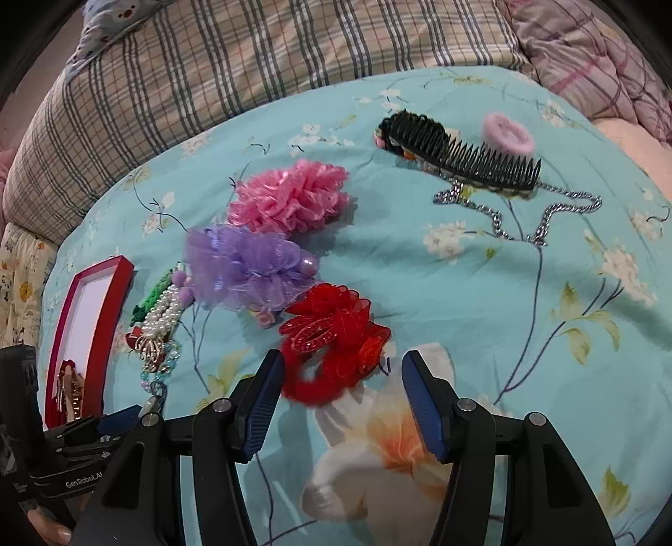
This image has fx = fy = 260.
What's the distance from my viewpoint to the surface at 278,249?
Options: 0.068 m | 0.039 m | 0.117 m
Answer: 0.117 m
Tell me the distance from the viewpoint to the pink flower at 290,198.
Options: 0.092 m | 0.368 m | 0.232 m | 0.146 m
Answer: 0.146 m
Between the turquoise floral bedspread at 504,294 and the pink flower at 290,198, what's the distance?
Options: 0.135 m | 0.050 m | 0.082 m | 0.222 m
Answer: 0.135 m
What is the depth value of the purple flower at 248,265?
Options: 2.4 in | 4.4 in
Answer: 4.4 in
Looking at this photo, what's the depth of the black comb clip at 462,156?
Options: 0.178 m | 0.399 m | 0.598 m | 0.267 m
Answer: 0.178 m
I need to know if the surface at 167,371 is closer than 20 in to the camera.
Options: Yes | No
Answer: Yes
